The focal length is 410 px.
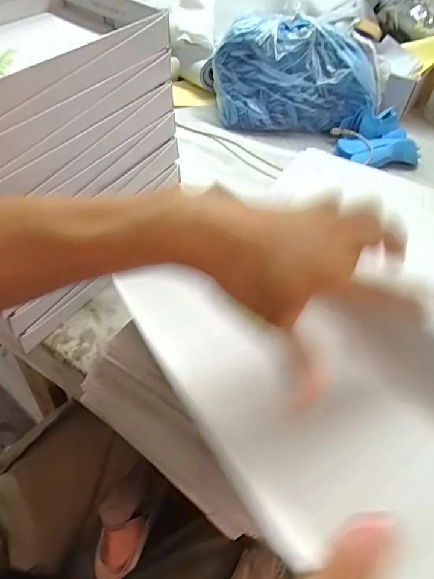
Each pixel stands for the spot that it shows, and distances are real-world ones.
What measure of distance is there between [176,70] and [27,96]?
73.4 centimetres

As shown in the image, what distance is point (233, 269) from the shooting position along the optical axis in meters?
0.234

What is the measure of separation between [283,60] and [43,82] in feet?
1.964

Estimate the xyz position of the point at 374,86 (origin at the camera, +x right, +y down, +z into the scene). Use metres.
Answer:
(0.322, -0.416, 0.832)

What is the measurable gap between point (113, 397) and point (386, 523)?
0.776 feet

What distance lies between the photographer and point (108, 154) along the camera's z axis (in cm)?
42.9

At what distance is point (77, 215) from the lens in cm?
23.7

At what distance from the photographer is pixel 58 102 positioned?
0.344m

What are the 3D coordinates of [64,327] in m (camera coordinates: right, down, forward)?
(-0.185, 0.046, 0.492)

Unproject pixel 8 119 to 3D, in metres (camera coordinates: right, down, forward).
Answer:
(-0.158, -0.129, 0.307)

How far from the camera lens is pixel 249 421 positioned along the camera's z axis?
266 millimetres

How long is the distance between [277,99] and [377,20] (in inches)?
17.13

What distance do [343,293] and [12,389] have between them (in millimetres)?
978

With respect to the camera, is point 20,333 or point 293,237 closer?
point 293,237

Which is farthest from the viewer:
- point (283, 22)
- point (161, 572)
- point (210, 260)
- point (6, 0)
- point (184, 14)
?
point (184, 14)

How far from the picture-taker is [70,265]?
0.239m

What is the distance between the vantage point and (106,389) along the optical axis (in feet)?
1.170

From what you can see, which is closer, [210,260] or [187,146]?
[210,260]

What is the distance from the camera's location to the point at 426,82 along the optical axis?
3.050 ft

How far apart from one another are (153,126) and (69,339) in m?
0.272

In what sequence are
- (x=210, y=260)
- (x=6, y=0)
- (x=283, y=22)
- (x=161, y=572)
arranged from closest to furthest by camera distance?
(x=210, y=260) → (x=6, y=0) → (x=161, y=572) → (x=283, y=22)

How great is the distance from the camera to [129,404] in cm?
35.0

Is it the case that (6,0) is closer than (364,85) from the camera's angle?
Yes
